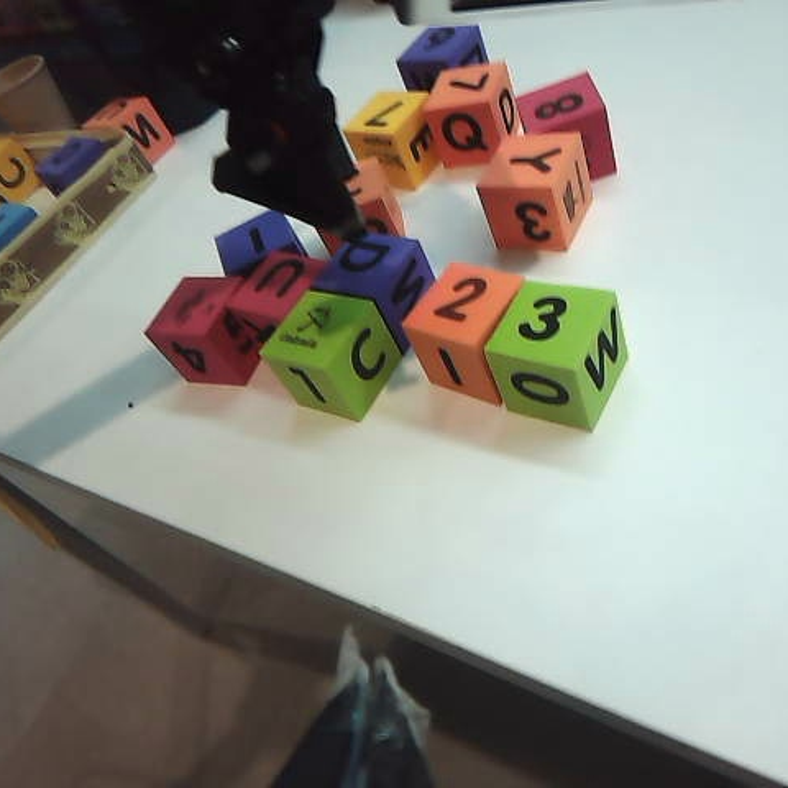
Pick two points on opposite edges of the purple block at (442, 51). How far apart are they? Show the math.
Real size ~ 6.9 cm
Edges: (400, 73), (480, 33)
Size in pixels = sqrt((480 - 400)**2 + (73 - 33)**2) = 89 px
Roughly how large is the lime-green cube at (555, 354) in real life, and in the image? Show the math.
Real size ~ 6.9 cm
Edges: (540, 418), (572, 286)
Size in pixels = sqrt((572 - 540)**2 + (418 - 286)**2) = 136 px
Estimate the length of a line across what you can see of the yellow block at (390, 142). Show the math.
Real size ~ 7.1 cm
Edges: (382, 92), (397, 186)
Size in pixels = sqrt((397 - 382)**2 + (186 - 92)**2) = 95 px
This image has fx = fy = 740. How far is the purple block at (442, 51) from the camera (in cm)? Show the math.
Depth = focal length * real size / size in pixels = 740 * 6.9 / 89 = 57.4 cm
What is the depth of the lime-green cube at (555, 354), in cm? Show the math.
Depth = focal length * real size / size in pixels = 740 * 6.9 / 136 = 37.5 cm
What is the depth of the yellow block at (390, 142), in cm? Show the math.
Depth = focal length * real size / size in pixels = 740 * 7.1 / 95 = 55.3 cm
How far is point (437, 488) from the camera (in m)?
0.382
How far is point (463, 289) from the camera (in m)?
0.394
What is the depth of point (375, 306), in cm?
41.8
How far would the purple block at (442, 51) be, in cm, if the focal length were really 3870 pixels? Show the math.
Depth = focal length * real size / size in pixels = 3870 * 6.9 / 89 = 300.0 cm
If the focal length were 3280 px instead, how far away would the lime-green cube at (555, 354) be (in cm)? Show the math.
Depth = focal length * real size / size in pixels = 3280 * 6.9 / 136 = 166.4 cm
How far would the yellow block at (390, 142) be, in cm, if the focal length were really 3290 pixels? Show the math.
Depth = focal length * real size / size in pixels = 3290 * 7.1 / 95 = 245.9 cm
